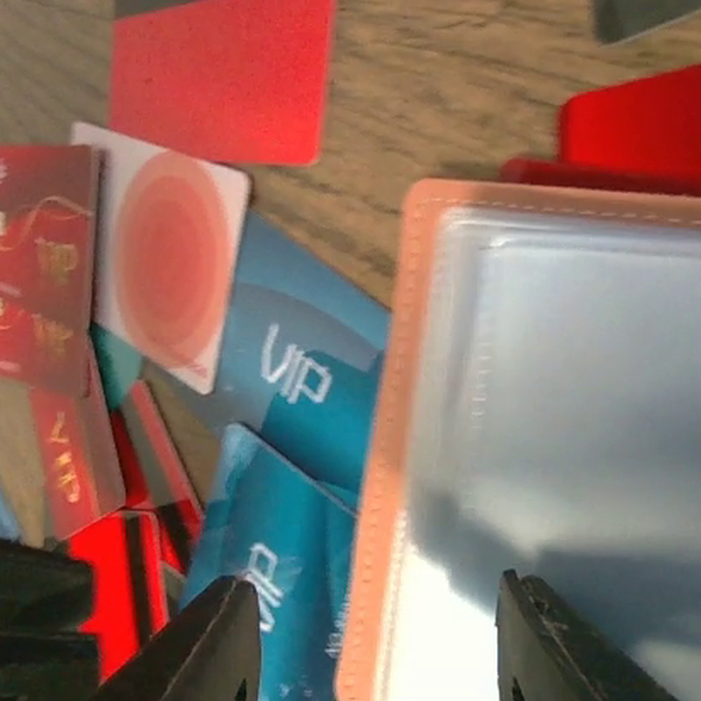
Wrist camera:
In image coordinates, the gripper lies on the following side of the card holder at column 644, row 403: left.
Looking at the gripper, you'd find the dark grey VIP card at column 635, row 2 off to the right in this shot.
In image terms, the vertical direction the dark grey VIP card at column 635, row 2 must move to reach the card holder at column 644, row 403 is down.
